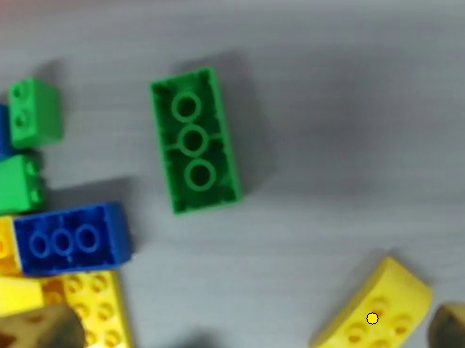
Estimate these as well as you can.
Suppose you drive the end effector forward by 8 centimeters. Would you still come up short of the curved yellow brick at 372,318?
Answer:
No.
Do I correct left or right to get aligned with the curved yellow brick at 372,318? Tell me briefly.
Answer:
Hmm, right.
